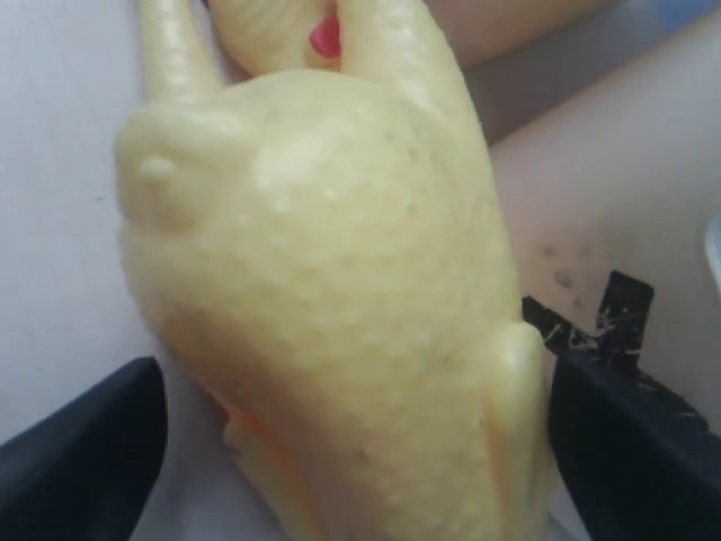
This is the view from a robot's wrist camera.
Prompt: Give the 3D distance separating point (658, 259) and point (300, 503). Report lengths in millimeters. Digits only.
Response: 98

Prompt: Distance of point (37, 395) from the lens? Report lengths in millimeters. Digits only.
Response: 132

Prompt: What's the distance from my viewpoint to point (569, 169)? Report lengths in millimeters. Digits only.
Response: 151

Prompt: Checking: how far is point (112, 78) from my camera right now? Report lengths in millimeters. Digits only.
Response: 158

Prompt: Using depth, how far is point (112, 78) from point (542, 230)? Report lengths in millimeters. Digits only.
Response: 129

